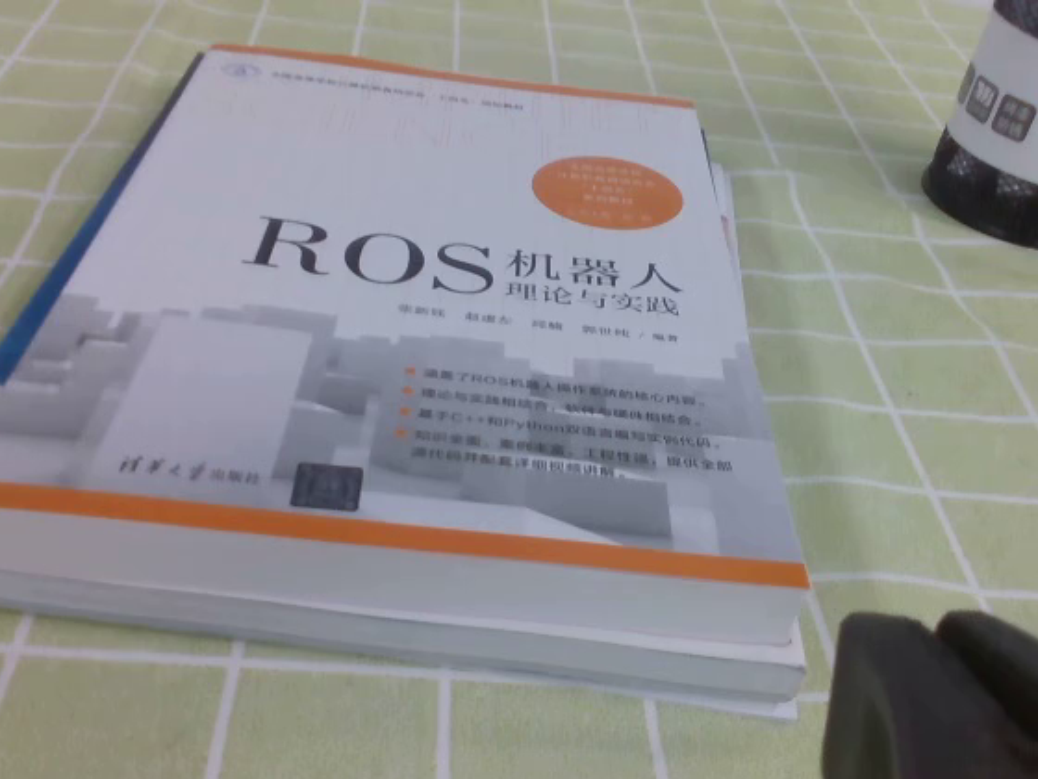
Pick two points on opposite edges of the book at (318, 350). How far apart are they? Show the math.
Physical size ≈ 20.9 cm
Opposite edges: (25, 310), (767, 413)
Size in the image = √((767 − 25)² + (413 − 310)²) = 749 px
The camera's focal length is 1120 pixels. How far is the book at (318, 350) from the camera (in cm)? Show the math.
Depth = focal length × physical size / size in the image = 1120 × 20.9 / 749 = 31.3 cm
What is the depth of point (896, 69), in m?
0.565
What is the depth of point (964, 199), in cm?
44.1
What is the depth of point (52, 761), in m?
0.244
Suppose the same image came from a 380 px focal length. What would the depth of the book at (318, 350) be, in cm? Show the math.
Depth = focal length × physical size / size in the image = 380 × 20.9 / 749 = 10.6 cm
